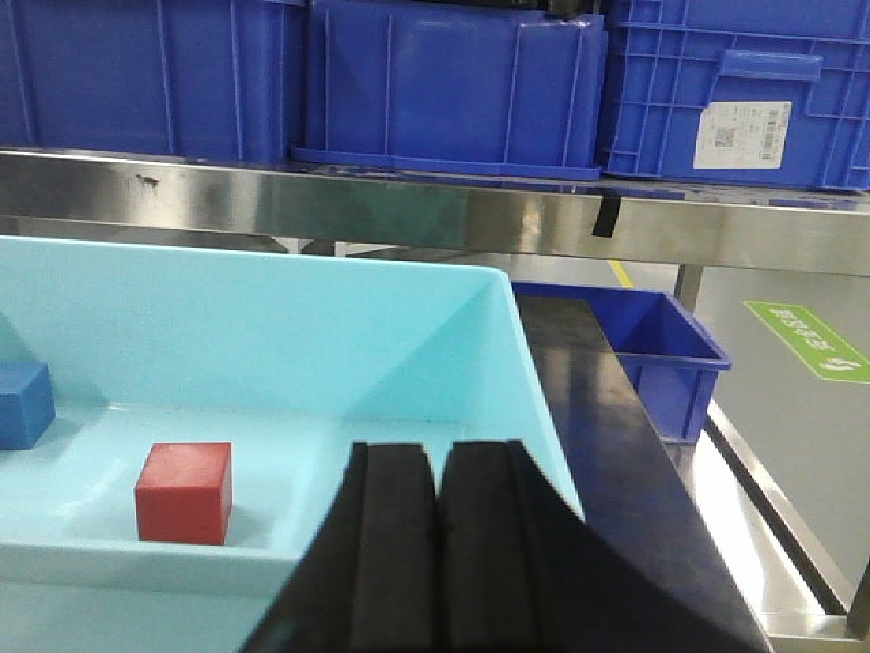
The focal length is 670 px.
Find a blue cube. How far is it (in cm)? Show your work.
Pixel: (22, 404)
Endpoints: (27, 362), (27, 449)
Span in the image = 449 - 362 = 87 px
Real span ≈ 4.7 cm
Depth = focal length × real span / span in the image = 670 × 4.7 / 87 = 36.2 cm
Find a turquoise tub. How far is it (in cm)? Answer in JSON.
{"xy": [314, 340], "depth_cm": 38.8}
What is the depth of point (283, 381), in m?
0.396
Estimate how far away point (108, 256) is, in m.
0.376
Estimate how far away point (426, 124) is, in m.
0.755
